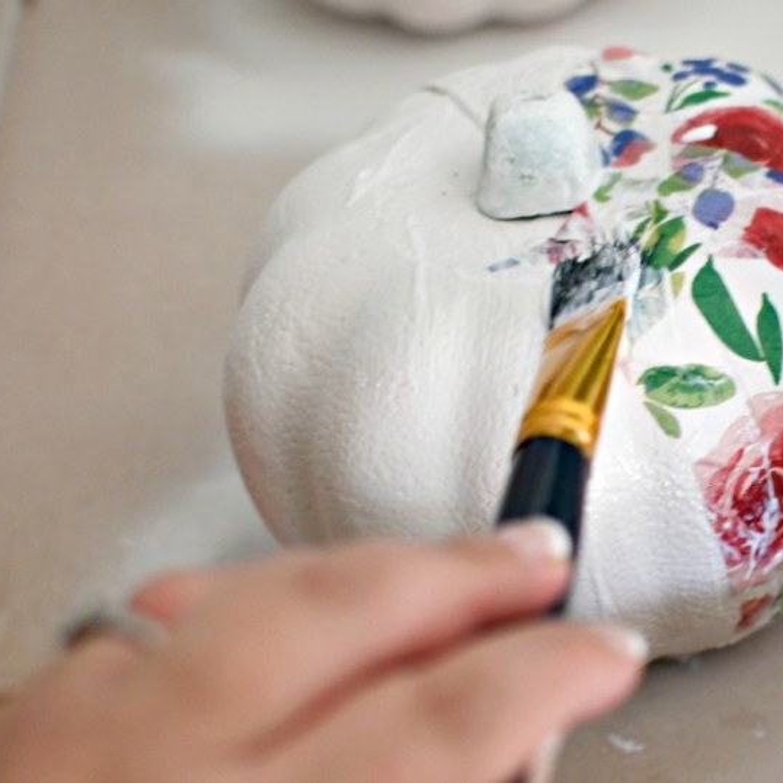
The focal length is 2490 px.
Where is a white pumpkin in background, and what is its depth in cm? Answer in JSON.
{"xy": [692, 376], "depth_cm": 58.4}
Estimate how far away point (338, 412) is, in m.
0.593
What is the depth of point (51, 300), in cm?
77.4
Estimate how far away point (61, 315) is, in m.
0.769
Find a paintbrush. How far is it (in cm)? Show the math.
Position in the image: (572, 387)
Edges: (552, 611), (607, 242)
Apparent size = √((607 - 552)² + (611 - 242)²) = 373 px
Real size ≈ 7.3 cm
Depth = focal length · real size / apparent size = 2490 · 7.3 / 373 = 48.7 cm
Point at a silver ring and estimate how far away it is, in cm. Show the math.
Position in the image: (115, 626)
Edges: (64, 626), (165, 629)
Apparent size = √((165 - 64)² + (629 - 626)²) = 101 px
Real size ≈ 1.7 cm
Depth = focal length · real size / apparent size = 2490 · 1.7 / 101 = 41.9 cm
